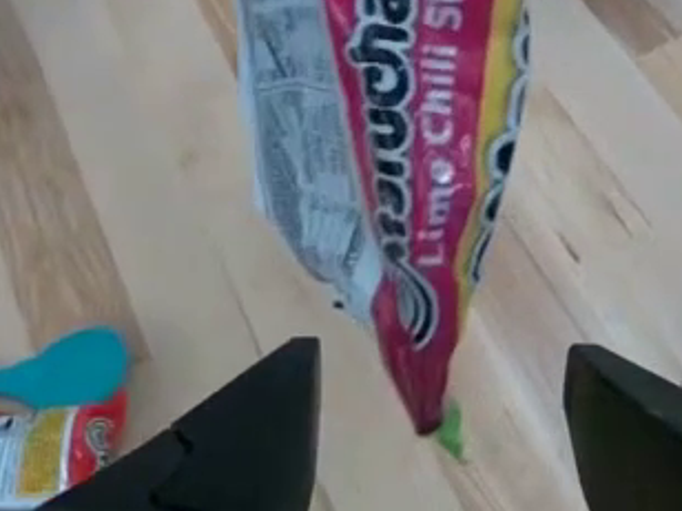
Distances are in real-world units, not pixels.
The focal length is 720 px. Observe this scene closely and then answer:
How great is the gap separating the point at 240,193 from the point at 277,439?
269 mm

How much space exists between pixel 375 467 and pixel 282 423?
213 mm

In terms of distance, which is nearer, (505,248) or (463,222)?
(463,222)

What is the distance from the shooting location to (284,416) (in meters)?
0.082

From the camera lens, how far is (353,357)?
0.303 m

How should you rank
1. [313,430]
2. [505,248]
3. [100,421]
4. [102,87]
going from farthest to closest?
1. [102,87]
2. [505,248]
3. [100,421]
4. [313,430]

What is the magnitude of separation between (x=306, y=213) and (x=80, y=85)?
0.894 feet

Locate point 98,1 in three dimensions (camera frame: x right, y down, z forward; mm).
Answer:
(-132, -139, 399)

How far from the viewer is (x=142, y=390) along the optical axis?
12.10 inches

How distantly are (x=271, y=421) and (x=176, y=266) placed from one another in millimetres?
260

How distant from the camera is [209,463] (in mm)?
68

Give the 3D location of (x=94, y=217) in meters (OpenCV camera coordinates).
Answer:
(-0.115, -0.018, 0.344)

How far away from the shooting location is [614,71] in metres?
0.344

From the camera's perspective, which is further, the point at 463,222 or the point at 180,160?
the point at 180,160

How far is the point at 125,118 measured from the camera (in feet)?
1.197

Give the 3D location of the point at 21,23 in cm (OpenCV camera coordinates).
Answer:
(-17.4, -12.7, 39.8)

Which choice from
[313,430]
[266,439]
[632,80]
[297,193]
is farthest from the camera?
[632,80]

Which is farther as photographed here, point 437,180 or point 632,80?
point 632,80

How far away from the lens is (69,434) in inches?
10.48

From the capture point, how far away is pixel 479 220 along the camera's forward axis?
12.1 centimetres

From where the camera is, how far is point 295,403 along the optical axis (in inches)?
3.41

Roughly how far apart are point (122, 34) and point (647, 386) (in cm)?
36.4

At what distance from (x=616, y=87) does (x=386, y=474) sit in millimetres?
211
